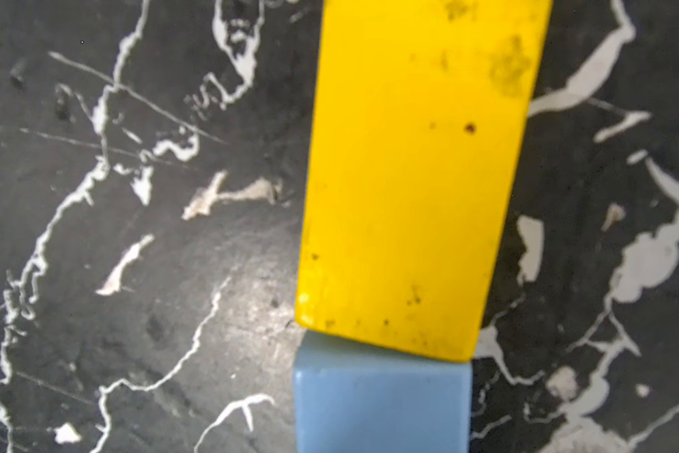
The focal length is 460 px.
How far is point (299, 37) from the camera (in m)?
0.073
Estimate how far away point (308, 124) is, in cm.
7.6
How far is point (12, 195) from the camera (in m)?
0.087
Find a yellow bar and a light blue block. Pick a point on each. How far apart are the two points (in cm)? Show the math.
Yellow bar: pixel (455, 69), depth ≈ 5.9 cm
Light blue block: pixel (382, 405), depth ≈ 7.1 cm
Gap across the image ≈ 4.5 cm
Depth gap = 7.1 - 5.9 = 1.2 cm
Total distance = sqrt(gap across the image^2 + depth gap^2) = sqrt(4.5^2 + 1.2^2) = 4.7 cm
